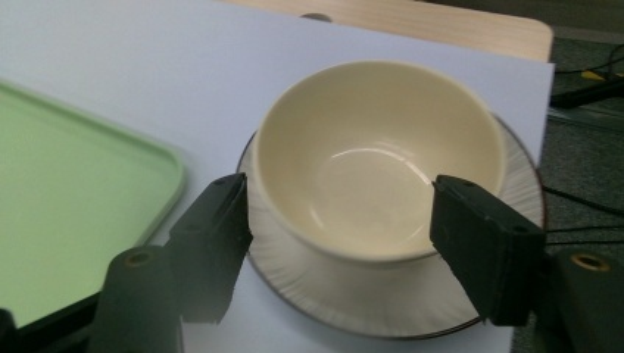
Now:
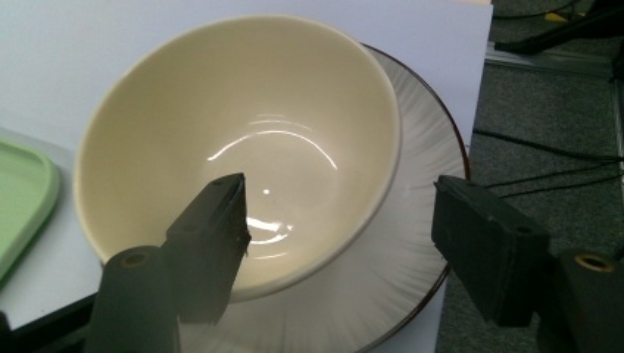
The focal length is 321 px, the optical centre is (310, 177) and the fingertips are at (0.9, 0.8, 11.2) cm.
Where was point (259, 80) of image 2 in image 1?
[372, 111]
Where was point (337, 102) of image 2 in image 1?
[437, 133]
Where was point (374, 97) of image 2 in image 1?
[475, 131]
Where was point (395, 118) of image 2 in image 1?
[499, 151]
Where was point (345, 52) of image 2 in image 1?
[452, 94]
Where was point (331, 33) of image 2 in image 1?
[444, 80]
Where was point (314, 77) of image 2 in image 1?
[419, 112]
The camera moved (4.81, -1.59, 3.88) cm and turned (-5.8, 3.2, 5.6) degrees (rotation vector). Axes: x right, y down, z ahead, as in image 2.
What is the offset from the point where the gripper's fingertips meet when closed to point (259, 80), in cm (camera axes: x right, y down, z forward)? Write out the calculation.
Same point in image 1: (372, 111)
Lens distortion: small
Without the rotation = (372, 111) rotated by (5.8, -3.2, -5.6) degrees = (347, 72)
Disparity in x = 347 - 259 = 88 px
Pixels from centre = 347 - 310 = 37 px
Depth = (focal length * move right - pixels from centre * move ahead) / disparity = (321 * 4.81 - 37 * 3.88) / 88 = (1544.01 - 143.56) / 88 = 1400.45 / 88 = 15.9 cm
Right of the camera = (x - centre x) * depth / focal length = (259 - 310) * 15.9 / 321 = -2.5 cm
Down from the camera = (y - centre y) * depth / focal length = (80 - 177) * 15.9 / 321 = -4.8 cm
Offset = (right, down, depth) - fingertips = (-2.5, -4.8, 15.9) - (0.9, 0.8, 11.2) = (-3.4, -5.6, 4.7) cm
Between the fingers? no
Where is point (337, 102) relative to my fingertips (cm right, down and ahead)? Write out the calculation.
Same point in image 1: (437, 133)
Lens distortion: small
Without the rotation = (437, 133) rotated by (5.8, -3.2, -5.6) degrees = (413, 89)
Disparity in x = 413 - 337 = 76 px
Pixels from centre = 413 - 310 = 103 px
Depth = (focal length * move right - pixels from centre * move ahead) / disparity = (321 * 4.81 - 103 * 3.88) / 76 = (1544.01 - 399.64) / 76 = 1144.37 / 76 = 15.1 cm
Right of the camera = (x - centre x) * depth / focal length = (337 - 310) * 15.1 / 321 = 1.3 cm
Down from the camera = (y - centre y) * depth / focal length = (102 - 177) * 15.1 / 321 = -3.5 cm
Offset = (right, down, depth) - fingertips = (1.3, -3.5, 15.1) - (0.9, 0.8, 11.2) = (0.4, -4.3, 3.9) cm
Between the fingers? no
